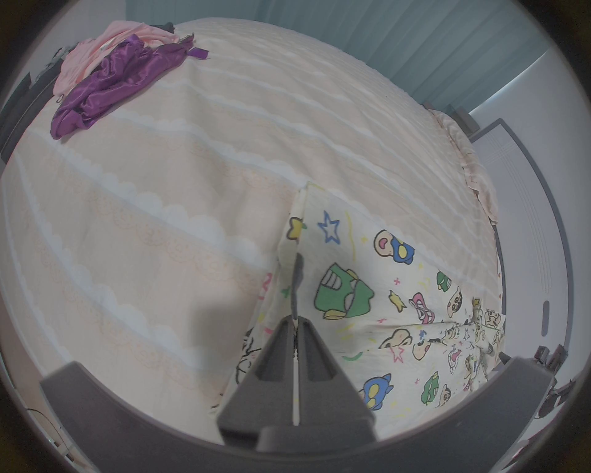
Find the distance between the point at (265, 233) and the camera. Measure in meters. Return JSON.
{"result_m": 0.116}
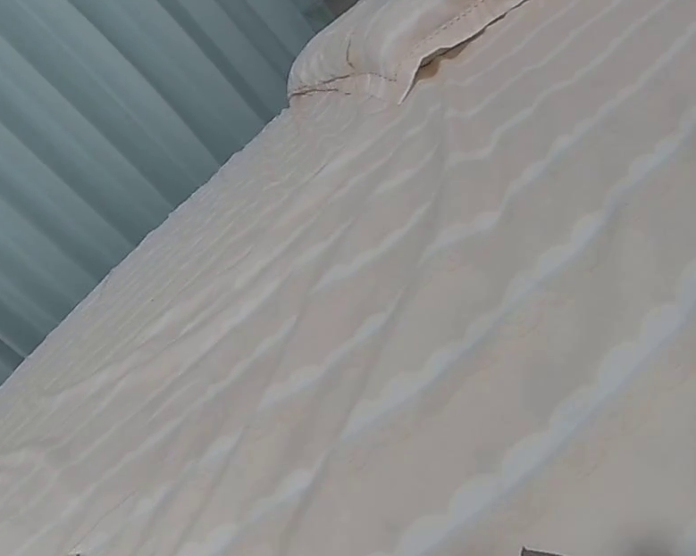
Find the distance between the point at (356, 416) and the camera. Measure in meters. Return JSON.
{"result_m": 0.258}
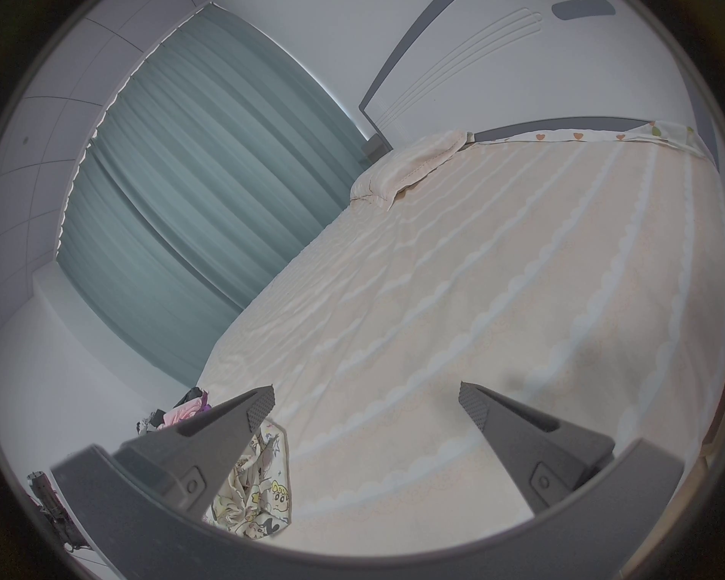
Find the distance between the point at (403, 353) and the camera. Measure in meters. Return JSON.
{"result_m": 0.221}
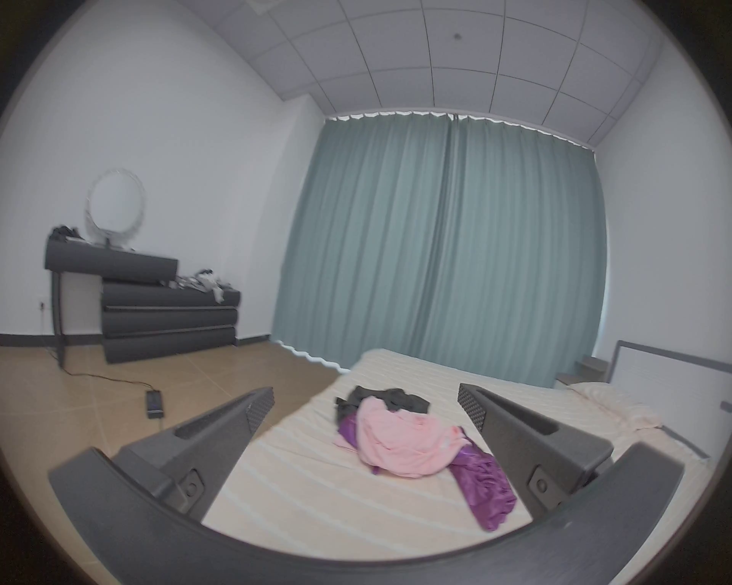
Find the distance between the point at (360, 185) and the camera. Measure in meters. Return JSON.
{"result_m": 1.844}
